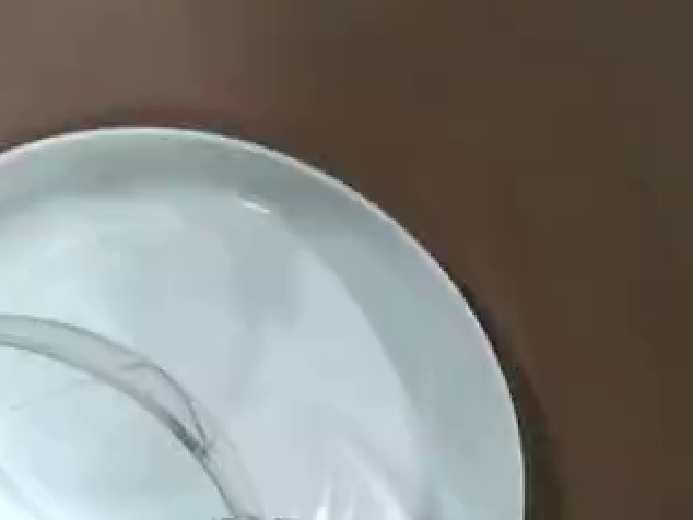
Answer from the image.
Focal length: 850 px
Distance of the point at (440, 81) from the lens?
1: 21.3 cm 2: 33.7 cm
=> 1
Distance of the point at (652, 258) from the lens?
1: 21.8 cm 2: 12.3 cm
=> 1
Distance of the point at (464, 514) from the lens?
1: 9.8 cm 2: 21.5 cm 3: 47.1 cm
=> 2
